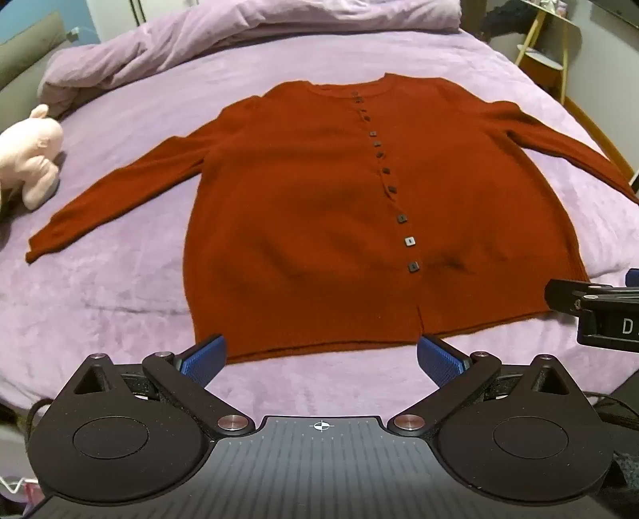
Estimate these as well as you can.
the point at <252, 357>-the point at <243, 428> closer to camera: point at <243, 428>
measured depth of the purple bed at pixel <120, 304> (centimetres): 30
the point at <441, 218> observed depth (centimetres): 31
